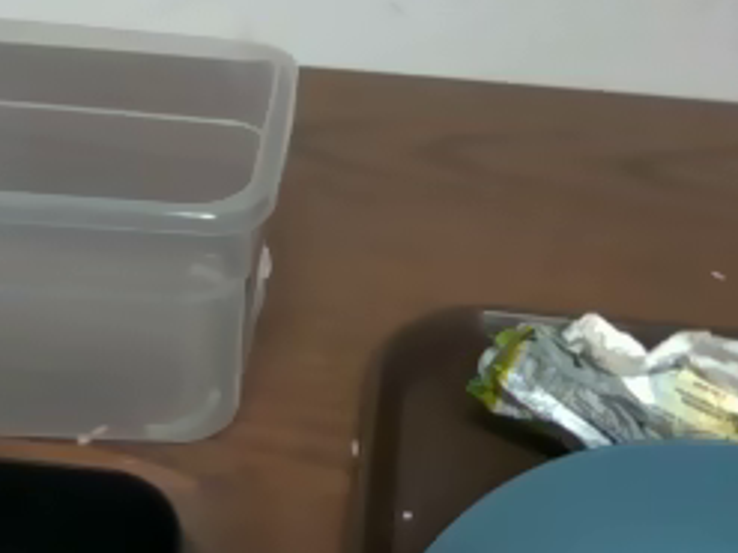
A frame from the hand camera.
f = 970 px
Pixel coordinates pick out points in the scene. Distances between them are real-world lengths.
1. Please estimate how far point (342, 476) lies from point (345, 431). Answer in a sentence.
That's roughly 2.2 cm.
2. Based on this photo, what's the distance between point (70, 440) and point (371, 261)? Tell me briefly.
Around 16.1 cm.
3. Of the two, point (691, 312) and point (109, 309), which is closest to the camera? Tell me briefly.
point (109, 309)
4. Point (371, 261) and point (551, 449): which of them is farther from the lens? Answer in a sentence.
I'd go with point (371, 261).
